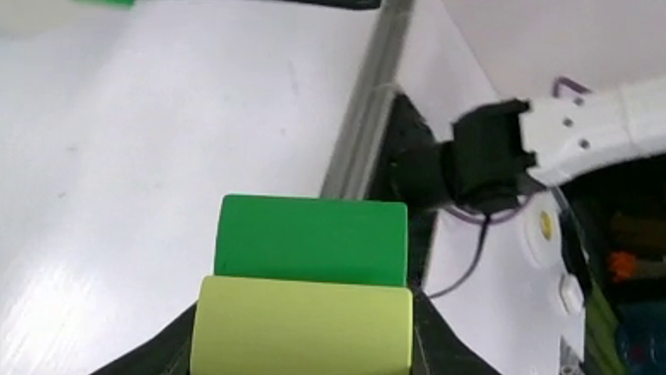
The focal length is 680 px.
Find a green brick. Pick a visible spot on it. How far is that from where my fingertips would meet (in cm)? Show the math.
Where the fingertips would meet: at (297, 304), depth ≈ 14.9 cm
Green brick: at (274, 238), depth ≈ 11.2 cm
Forward = object depth - fingertip depth = 11.2 - 14.9 = -3.7 cm
Right of the fingertips ≈ -0.2 cm
Down from the fingertips ≈ -1.5 cm
Total distance = √(forward² + right² + down²) = √((-3.7)² + (-0.2)² + (-1.5)²) = 4.0 cm
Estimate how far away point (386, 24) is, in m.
0.720
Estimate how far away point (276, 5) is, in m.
0.560
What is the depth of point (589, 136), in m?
0.516
